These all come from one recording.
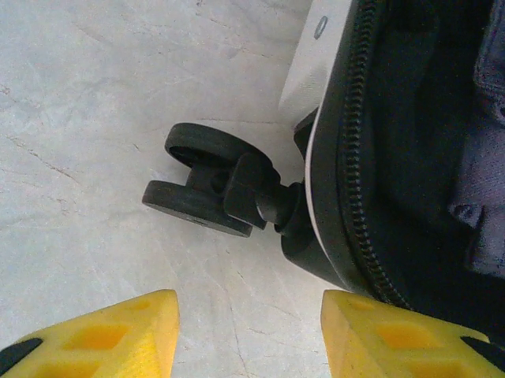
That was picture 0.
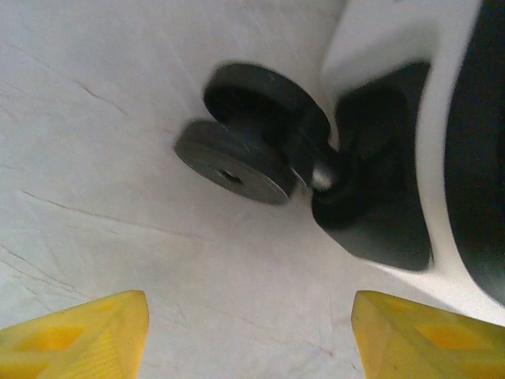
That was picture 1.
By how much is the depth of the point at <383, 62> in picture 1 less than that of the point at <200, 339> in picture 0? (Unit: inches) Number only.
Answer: 1.8
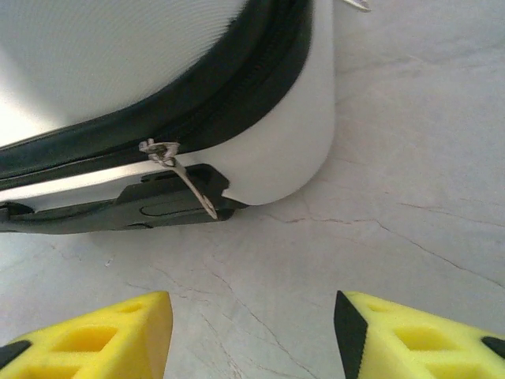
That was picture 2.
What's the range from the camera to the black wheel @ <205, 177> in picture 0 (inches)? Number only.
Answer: 5.3
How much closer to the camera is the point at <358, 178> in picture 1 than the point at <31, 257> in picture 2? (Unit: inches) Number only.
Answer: 7.0
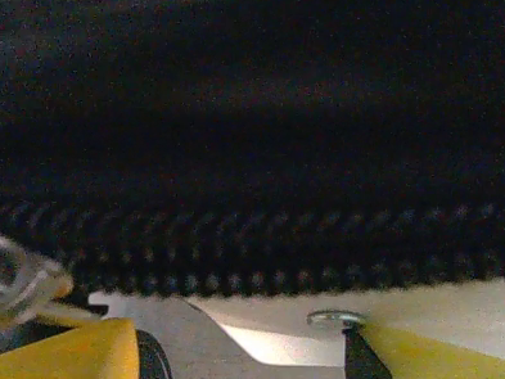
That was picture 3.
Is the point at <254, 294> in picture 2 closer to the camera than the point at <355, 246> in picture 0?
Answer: no
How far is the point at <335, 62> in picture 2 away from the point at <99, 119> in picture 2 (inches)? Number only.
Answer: 7.7
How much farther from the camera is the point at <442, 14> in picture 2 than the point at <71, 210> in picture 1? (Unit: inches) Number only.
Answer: 3.1
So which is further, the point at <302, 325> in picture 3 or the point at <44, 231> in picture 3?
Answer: point at <302, 325> in picture 3
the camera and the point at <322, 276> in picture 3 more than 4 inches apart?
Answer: no
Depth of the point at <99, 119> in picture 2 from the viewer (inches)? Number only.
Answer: 4.4
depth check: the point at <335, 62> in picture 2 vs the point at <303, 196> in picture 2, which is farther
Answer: point at <335, 62> in picture 2
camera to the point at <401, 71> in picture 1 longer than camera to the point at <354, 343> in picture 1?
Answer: no
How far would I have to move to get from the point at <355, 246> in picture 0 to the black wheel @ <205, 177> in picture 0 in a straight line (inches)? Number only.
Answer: 3.0
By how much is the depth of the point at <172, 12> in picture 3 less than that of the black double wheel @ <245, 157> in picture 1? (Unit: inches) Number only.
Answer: 2.5
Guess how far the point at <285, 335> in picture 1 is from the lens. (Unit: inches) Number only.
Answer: 7.0
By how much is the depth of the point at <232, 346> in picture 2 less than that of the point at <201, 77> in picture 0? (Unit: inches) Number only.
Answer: 1.1
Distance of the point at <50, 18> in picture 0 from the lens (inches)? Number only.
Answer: 7.2
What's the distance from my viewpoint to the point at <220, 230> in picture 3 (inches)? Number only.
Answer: 2.4
